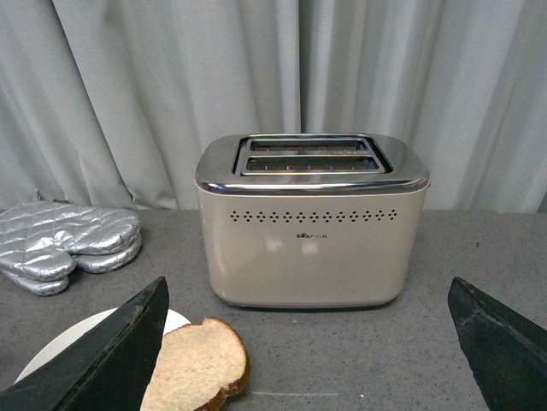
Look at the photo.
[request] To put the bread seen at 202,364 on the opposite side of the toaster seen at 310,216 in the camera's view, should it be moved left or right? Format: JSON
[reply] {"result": "right"}
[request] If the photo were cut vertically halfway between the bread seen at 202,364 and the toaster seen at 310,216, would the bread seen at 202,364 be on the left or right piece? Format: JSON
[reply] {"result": "left"}
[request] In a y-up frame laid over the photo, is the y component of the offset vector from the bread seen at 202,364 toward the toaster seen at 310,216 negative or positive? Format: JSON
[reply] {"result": "positive"}
